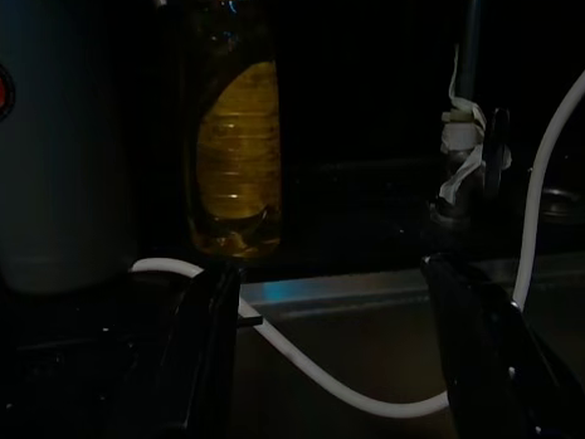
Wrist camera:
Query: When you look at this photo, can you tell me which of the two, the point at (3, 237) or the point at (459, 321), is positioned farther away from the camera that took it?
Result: point at (3, 237)
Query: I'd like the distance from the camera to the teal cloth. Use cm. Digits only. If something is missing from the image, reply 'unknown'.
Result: unknown
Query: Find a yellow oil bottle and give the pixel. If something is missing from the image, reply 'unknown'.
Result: (235, 156)
